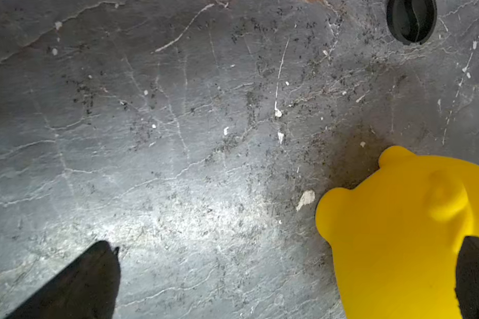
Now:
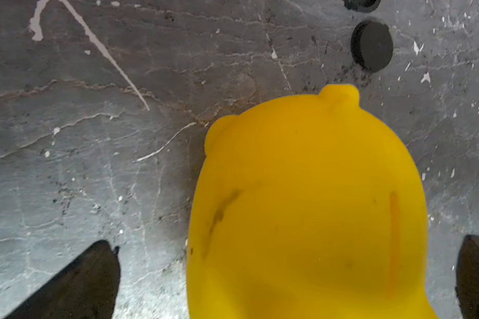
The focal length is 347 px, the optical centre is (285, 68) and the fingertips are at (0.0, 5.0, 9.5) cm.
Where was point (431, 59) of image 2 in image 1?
out of view
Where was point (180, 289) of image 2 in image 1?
[227, 177]
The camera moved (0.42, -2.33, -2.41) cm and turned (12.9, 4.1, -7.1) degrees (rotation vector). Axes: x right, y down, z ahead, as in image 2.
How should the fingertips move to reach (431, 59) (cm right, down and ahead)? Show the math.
In image 1: out of view, so can't triangulate
Depth by eye ≈ 28.3 cm
Right of the camera = (x − centre x) × depth / focal length = (431 − 285) × 28.3 / 347 = 11.9 cm
Down from the camera = (y − centre y) × depth / focal length = (59 − 68) × 28.3 / 347 = -0.7 cm
Offset = (right, down, depth) − fingertips = (11.9, -0.7, 28.3) − (0.0, 5.0, 9.5) = (11.9, -5.7, 18.8) cm
Between the fingers? no
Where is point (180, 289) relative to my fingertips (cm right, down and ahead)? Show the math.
In image 1: (227, 177)
Lens distortion: small, but non-square pixels can throw off triangulation
Depth by eye ≈ 17.8 cm
Right of the camera ≈ -5.4 cm
Down from the camera ≈ 10.7 cm
Offset = (right, down, depth) − fingertips = (-5.4, 10.7, 17.8) − (0.0, 5.0, 9.5) = (-5.4, 5.7, 8.3) cm
Between the fingers? no
